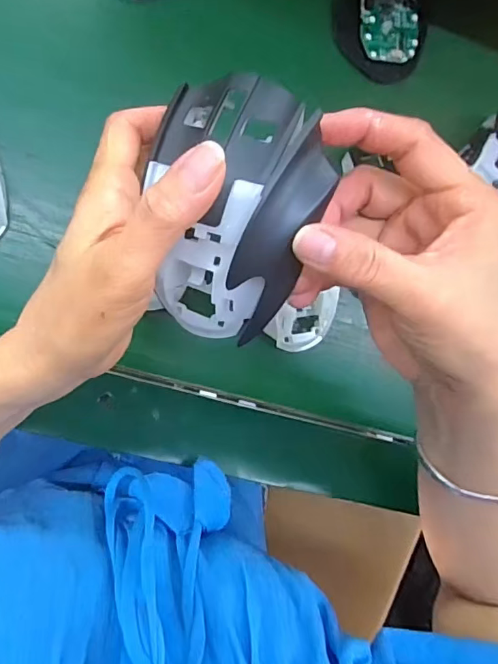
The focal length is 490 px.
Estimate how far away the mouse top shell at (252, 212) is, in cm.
21.0
